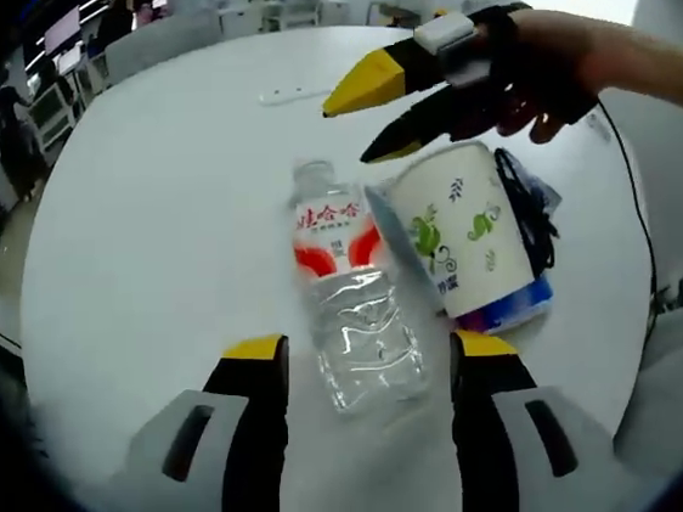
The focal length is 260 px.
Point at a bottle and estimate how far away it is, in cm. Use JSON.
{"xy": [368, 354], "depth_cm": 10.4}
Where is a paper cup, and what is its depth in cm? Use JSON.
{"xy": [450, 202], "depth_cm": 11.9}
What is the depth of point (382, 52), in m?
0.122
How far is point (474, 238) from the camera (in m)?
0.111
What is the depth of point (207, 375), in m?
0.120
